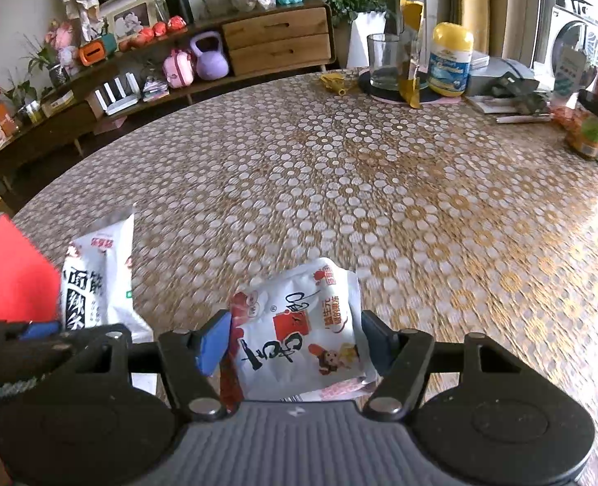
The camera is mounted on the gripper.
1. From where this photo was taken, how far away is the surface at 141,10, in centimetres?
120.2
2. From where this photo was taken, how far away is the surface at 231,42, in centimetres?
121.9
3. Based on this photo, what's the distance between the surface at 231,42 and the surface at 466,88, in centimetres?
125.3
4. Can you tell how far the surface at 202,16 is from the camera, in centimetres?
132.9
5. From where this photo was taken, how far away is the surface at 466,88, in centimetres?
37.3
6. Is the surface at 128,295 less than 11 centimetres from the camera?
Nope
